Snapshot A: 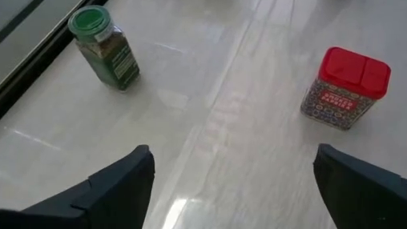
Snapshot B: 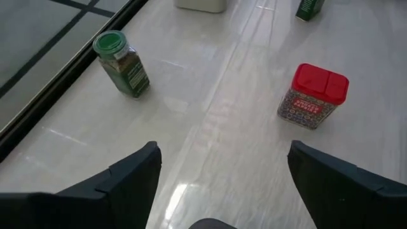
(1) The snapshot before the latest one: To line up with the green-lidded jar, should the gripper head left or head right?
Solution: Left.
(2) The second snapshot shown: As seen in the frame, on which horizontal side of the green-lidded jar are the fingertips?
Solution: Right.
